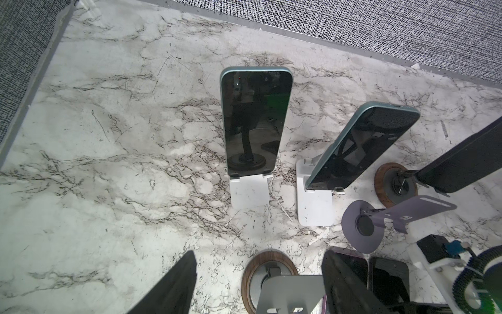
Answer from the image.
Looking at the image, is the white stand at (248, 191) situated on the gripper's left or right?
left
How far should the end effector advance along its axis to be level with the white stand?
roughly 18.1cm
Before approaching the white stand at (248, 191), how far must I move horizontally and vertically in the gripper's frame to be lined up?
left by 1.3cm, then down by 9.2cm
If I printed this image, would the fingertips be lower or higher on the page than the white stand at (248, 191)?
lower
